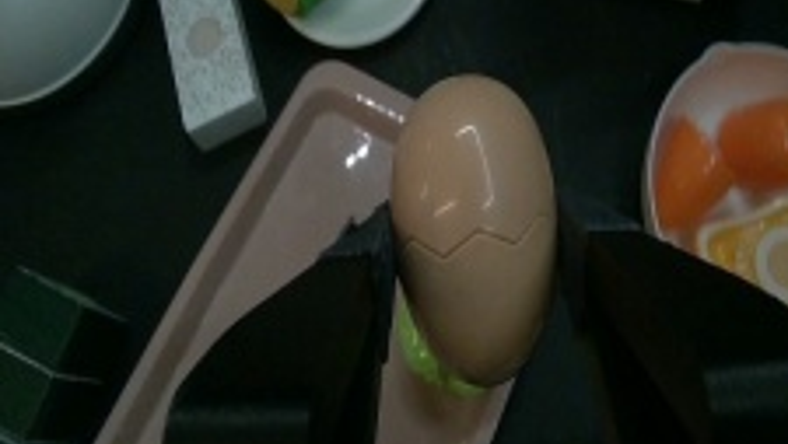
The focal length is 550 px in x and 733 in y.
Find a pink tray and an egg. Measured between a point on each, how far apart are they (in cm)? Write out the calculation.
Pink tray: pixel (323, 166), depth: about 28.3 cm
Egg: pixel (471, 201), depth: about 11.6 cm
Offset in the image plane: about 7.0 cm
Depth offset = 28.3 - 11.6 = 16.7 cm
Straight-line distance = sqrt(offset in the image plane^2 + depth offset^2) = sqrt(7.0^2 + 16.7^2) = 18.1 cm
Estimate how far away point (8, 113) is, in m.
0.29
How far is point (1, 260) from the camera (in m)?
0.27
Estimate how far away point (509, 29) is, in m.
0.30
